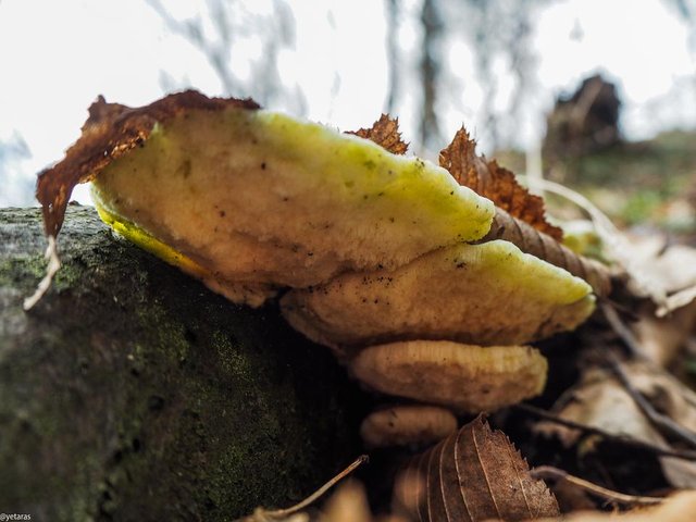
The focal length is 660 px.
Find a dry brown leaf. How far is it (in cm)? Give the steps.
Position in the image: (112, 145)
Edge pixels: (36, 195), (249, 99)
Size in the image = sqrt((249 - 36)^2 + (195 - 99)^2) = 234 px
Actual size ≈ 4.5 cm
Distance = focal length * actual size / size in the image = 660 * 4.5 / 234 = 12.7 cm
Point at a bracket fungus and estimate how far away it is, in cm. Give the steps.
Position in the image: (342, 239)
Edge pixels: (81, 139), (572, 326)
Size in the image = sqrt((572 - 81)^2 + (326 - 139)^2) = 525 px
Actual size ≈ 11.3 cm
Distance = focal length * actual size / size in the image = 660 * 11.3 / 525 = 14.2 cm
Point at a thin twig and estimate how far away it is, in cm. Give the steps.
Position in the image: (592, 487)
Edge pixels: (532, 470), (661, 501)
Size in the image = sqrt((661 - 532)^2 + (501 - 470)^2) = 133 px
Actual size ≈ 3.1 cm
Distance = focal length * actual size / size in the image = 660 * 3.1 / 133 = 15.4 cm
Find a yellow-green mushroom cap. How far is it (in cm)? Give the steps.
Position in the image: (282, 201)
Edge pixels: (96, 185), (491, 218)
Size in the image = sqrt((491 - 96)^2 + (218 - 185)^2) = 396 px
Actual size ≈ 8.0 cm
Distance = focal length * actual size / size in the image = 660 * 8.0 / 396 = 13.3 cm
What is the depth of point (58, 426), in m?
0.111
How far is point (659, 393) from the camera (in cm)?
22.6
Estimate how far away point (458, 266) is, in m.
0.146
